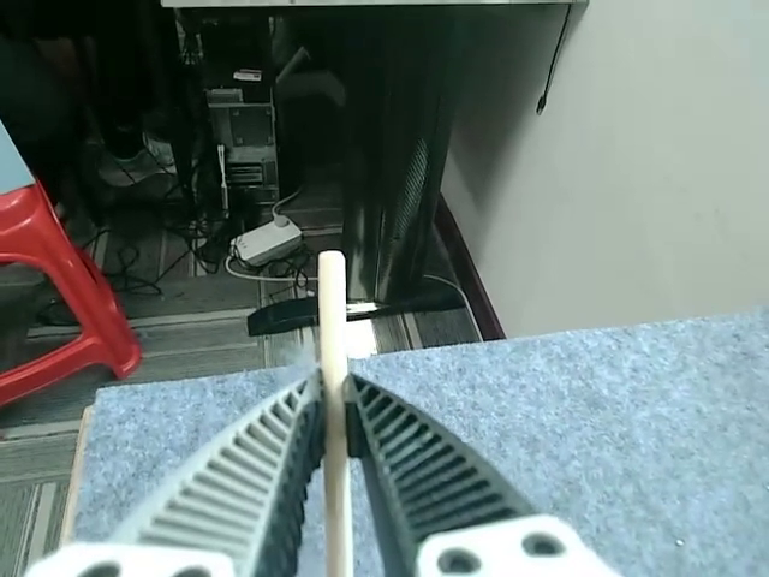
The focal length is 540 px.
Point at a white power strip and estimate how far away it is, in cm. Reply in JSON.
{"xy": [266, 243], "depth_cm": 128.5}
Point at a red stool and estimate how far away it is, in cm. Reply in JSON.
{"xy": [33, 237], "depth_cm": 76.0}
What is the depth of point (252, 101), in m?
1.250
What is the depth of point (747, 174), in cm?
58.7
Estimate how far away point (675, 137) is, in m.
0.678
